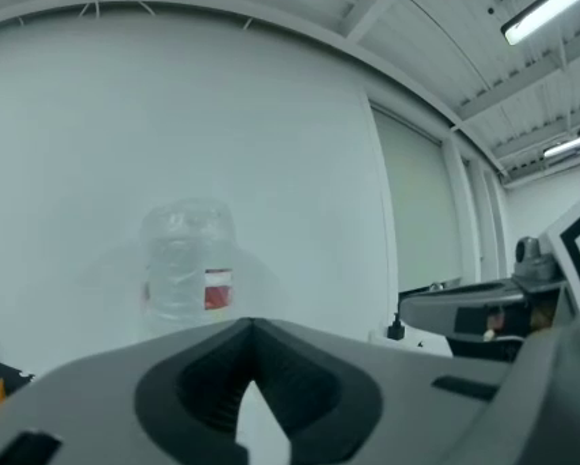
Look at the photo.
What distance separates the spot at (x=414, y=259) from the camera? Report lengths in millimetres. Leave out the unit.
1558

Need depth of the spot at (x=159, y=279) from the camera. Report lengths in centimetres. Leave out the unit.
41.2

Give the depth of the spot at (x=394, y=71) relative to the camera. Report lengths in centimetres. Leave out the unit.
140.8

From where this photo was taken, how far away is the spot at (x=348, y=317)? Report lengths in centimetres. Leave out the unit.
97.0

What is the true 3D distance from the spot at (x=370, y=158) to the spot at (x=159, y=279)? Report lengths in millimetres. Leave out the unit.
1288

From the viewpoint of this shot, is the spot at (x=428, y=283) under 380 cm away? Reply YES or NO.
YES

